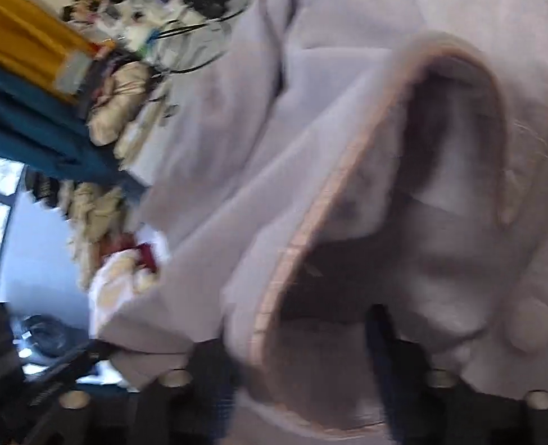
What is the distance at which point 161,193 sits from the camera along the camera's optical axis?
1.145ft

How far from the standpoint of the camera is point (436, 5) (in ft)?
0.64

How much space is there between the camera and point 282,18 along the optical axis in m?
0.29

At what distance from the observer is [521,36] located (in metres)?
0.14

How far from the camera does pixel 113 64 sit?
0.86m

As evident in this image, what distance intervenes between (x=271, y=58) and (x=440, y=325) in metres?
0.26

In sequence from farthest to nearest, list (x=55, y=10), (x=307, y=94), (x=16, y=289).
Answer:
(x=16, y=289), (x=55, y=10), (x=307, y=94)

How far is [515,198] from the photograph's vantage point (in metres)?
0.13

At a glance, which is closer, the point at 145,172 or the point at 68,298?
the point at 145,172

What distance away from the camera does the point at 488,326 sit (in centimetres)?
12.6

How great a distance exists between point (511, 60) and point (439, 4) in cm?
8.3

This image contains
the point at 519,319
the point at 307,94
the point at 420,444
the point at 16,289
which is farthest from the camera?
the point at 16,289

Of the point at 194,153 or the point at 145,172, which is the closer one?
the point at 194,153

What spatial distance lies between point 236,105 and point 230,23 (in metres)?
0.24

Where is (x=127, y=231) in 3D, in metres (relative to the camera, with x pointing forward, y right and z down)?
(1.095, -0.496, 0.032)

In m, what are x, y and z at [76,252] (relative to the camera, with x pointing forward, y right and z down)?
(1.163, -0.758, 0.116)

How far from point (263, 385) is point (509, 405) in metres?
0.07

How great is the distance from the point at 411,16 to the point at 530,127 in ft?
0.44

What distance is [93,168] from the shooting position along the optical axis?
112.7 centimetres

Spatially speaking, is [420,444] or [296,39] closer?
[420,444]

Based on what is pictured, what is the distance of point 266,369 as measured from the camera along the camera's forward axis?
0.293 feet

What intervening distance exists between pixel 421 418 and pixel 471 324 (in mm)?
85

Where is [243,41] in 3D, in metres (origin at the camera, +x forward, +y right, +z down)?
(0.306, -0.034, -0.176)
